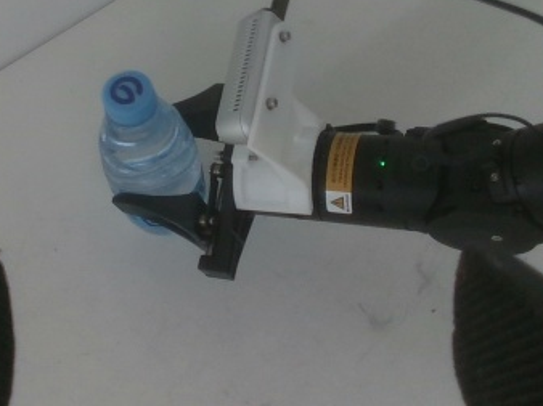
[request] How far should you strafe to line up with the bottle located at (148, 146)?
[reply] left by 4 cm
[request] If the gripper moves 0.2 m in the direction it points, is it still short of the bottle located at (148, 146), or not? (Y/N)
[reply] Y
